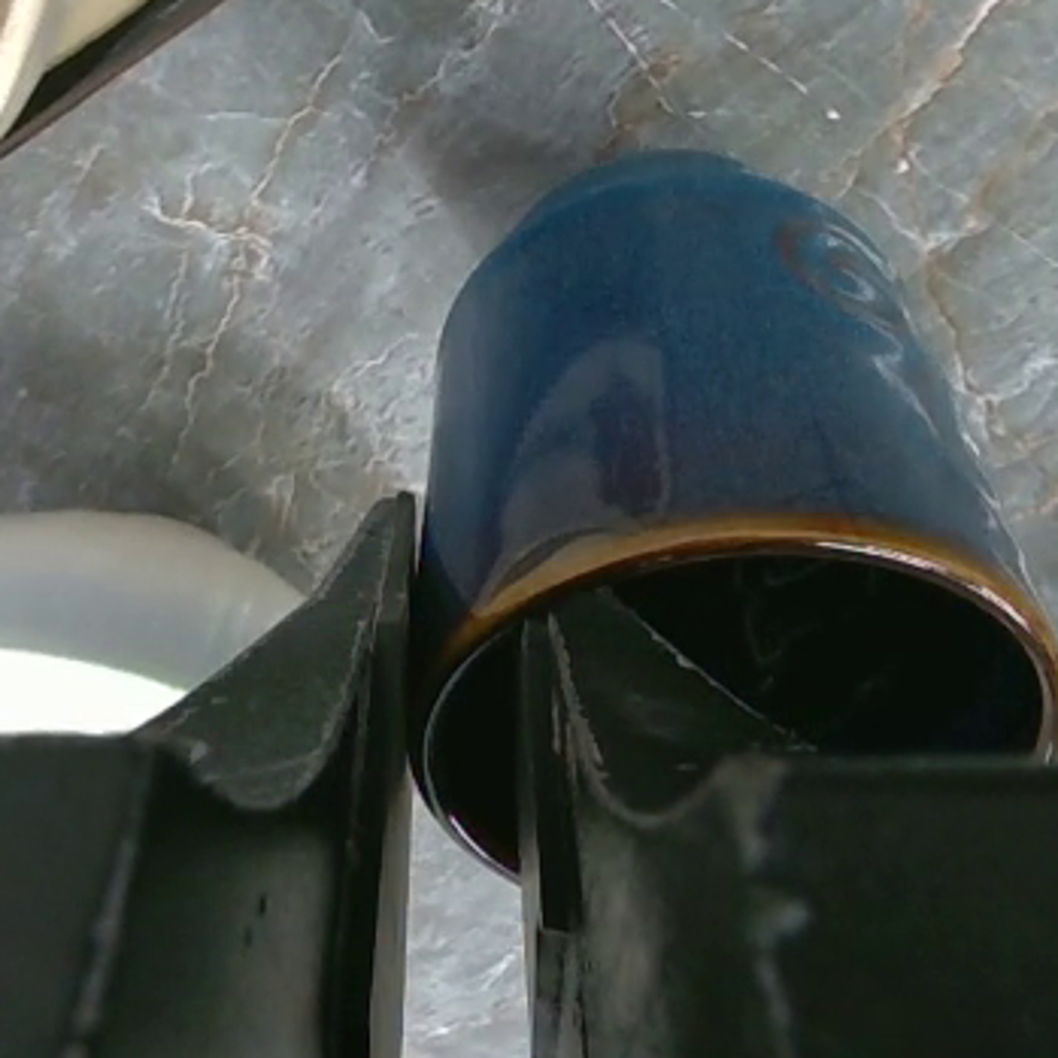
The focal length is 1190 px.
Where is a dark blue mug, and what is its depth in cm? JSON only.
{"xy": [698, 419], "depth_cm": 10.7}
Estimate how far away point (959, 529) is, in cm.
10.2
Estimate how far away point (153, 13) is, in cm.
16.1
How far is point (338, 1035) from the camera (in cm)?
7.1
